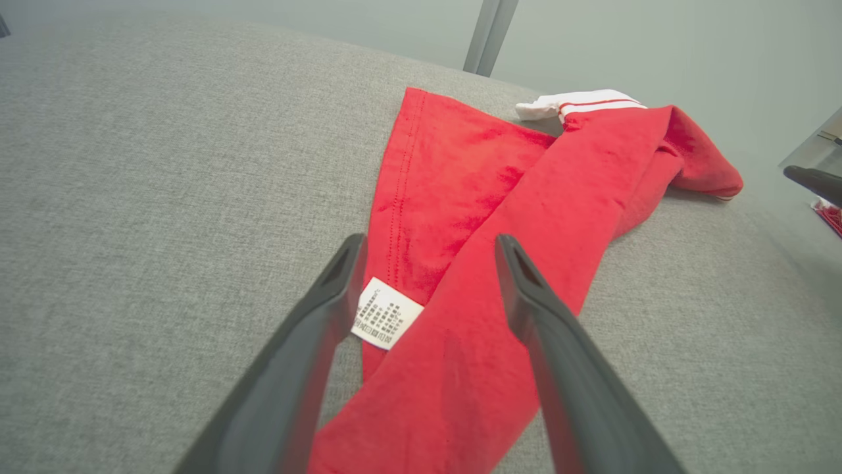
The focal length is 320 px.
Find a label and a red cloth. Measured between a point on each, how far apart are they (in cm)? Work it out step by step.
Label: pixel (387, 310), depth ≈ 14.7 cm
Red cloth: pixel (483, 178), depth ≈ 22.0 cm
Offset across the image ≈ 9.2 cm
Depth offset = 22.0 − 14.7 = 7.3 cm
Distance = √(offset across the image² + depth offset²) = √(9.2² + 7.3²) = 11.7 cm
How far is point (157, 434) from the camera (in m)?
0.11
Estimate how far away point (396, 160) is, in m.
0.21
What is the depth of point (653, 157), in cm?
23.3
